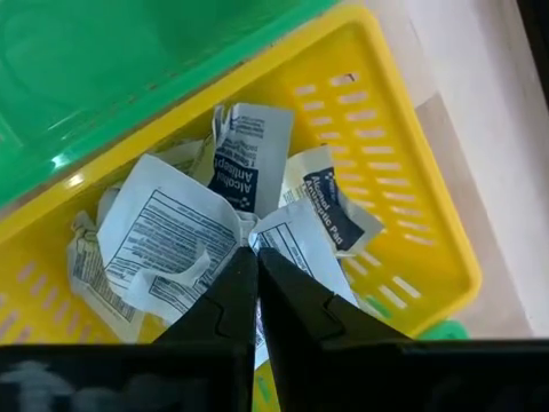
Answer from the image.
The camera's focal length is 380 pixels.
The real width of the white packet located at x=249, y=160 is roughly 2.4 centimeters.
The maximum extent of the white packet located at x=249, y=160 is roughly 3.7 centimeters.
